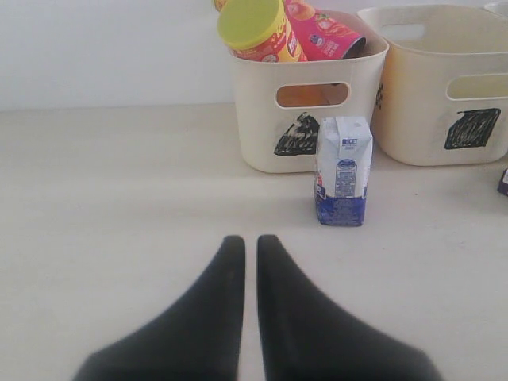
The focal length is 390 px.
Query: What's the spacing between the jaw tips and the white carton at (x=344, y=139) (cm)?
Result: about 24.8 cm
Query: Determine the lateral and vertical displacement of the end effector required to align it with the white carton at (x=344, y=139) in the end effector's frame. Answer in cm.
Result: 8.0 cm to the right, 2.2 cm down
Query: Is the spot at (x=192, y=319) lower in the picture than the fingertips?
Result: yes
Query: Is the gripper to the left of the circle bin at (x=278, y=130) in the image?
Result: yes
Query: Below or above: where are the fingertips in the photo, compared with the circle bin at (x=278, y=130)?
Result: below
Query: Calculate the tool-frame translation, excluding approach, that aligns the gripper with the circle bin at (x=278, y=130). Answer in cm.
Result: 2.8 cm to the right, 3.9 cm down
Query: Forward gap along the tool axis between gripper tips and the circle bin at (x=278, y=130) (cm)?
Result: about 33.3 cm
